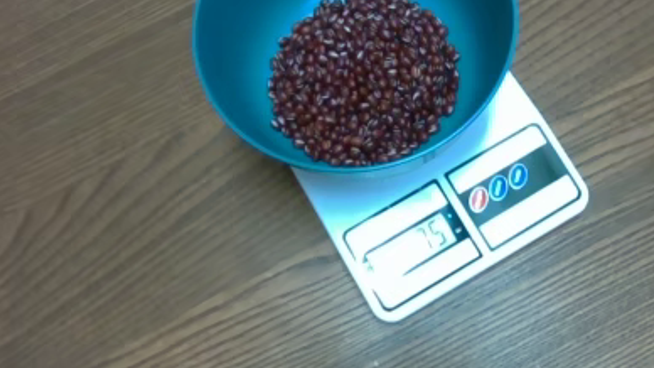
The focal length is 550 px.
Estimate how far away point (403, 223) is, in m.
0.336
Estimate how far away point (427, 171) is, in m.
0.341
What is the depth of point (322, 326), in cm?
34.3
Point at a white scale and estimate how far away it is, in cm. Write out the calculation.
Position in the image: (425, 221)
Edge pixels: (338, 251), (548, 129)
Size in the image = sqrt((548 - 338)^2 + (251 - 129)^2) = 243 px
Real size: about 15.2 cm
Depth = focal length * real size / size in the image = 550 * 15.2 / 243 = 34.4 cm
